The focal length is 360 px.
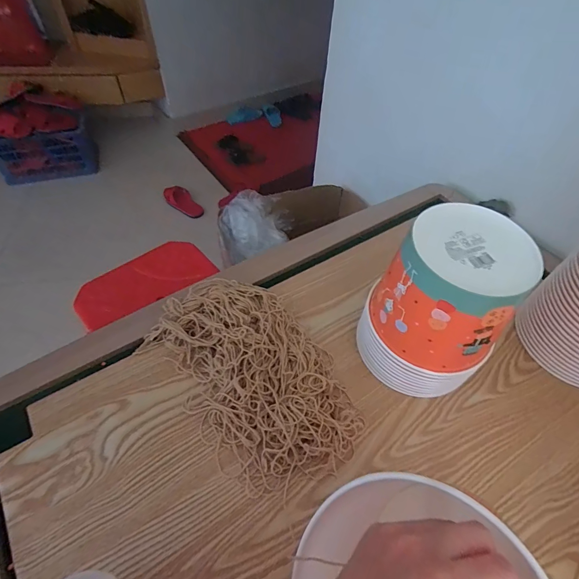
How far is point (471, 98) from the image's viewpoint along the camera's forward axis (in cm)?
80.5

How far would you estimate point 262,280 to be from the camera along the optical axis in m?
0.588

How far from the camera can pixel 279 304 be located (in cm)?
50.8

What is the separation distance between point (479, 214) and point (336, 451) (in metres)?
0.311

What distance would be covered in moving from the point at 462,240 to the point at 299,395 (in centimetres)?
25.5

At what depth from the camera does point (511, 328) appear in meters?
0.548

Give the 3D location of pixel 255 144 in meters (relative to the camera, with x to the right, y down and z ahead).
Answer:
(-0.209, -0.909, 2.288)

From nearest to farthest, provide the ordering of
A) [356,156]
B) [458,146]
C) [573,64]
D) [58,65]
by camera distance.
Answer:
1. [573,64]
2. [458,146]
3. [356,156]
4. [58,65]

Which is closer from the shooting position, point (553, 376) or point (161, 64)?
point (553, 376)

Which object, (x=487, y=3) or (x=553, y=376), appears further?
(x=487, y=3)

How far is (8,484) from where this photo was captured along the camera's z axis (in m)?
0.409

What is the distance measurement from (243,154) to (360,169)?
4.089 feet

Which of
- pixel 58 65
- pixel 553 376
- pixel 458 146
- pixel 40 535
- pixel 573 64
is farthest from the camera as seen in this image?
pixel 58 65

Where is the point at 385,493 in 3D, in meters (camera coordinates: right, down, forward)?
(0.094, 0.199, 0.353)

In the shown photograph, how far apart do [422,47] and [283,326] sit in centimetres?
72.9

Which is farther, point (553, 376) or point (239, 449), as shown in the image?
point (553, 376)

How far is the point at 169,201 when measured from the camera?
172.6cm

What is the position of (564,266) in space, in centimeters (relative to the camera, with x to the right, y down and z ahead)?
(38.0, -3.2, 49.5)

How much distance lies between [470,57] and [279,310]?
707mm

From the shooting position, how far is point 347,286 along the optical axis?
0.585 meters

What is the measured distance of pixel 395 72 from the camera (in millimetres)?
865

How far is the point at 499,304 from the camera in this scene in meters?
0.340

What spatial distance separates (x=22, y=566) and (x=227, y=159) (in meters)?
2.011
